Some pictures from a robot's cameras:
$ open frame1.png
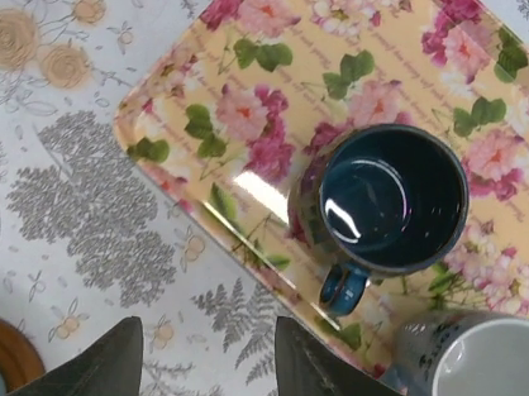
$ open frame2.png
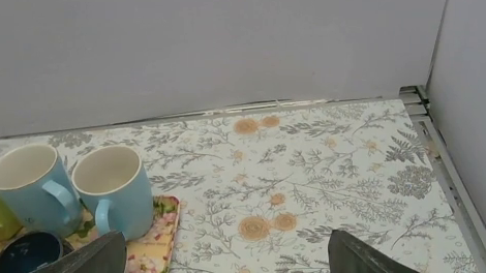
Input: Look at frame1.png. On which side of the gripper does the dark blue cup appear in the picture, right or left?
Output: right
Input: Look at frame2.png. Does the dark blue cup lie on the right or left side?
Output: left
